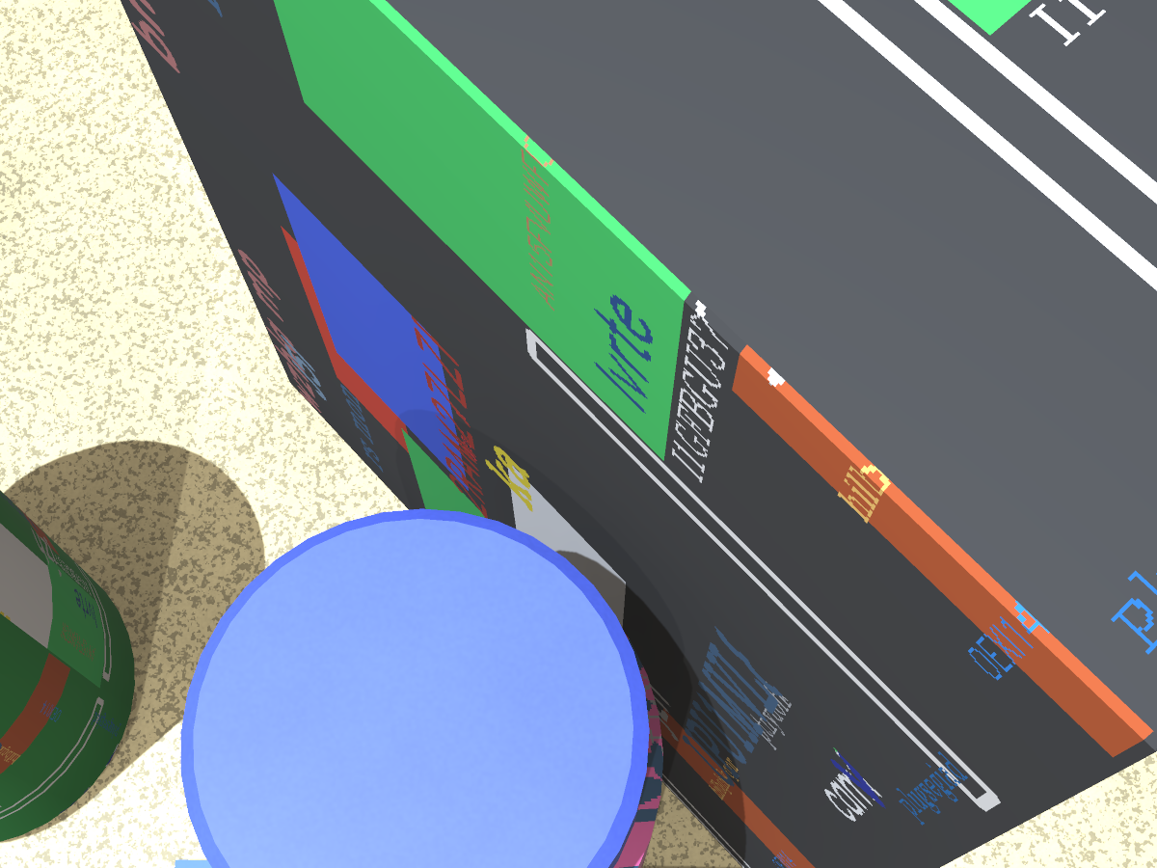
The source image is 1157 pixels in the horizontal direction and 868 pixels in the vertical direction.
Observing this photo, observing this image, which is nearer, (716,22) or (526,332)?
(716,22)

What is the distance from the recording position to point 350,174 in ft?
0.67

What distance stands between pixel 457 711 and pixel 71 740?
0.477ft

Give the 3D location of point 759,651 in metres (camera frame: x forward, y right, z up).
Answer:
(0.205, 0.023, -0.027)

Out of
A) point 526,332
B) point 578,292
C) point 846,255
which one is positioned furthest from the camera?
point 526,332

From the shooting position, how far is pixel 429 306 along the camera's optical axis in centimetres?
21.8

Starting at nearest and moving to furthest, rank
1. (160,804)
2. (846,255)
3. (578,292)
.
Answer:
(846,255) < (578,292) < (160,804)

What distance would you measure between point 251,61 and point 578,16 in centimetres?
6.7

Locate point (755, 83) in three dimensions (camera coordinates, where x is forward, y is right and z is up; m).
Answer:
(0.149, 0.016, 0.032)

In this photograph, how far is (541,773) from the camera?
19.7cm

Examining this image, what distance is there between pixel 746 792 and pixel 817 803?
38 mm

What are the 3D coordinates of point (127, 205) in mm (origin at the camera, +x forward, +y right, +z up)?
(395, -109, 55)

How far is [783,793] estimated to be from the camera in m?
0.25

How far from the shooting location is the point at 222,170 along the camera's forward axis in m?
0.27

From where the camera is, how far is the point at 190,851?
1.118 feet

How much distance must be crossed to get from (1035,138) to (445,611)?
9.5 cm

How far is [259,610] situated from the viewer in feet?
0.67

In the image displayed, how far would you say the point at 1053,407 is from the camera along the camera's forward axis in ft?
0.45

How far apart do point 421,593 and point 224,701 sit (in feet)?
0.09

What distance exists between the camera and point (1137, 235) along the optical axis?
14.3 centimetres

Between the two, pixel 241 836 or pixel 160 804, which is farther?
pixel 160 804
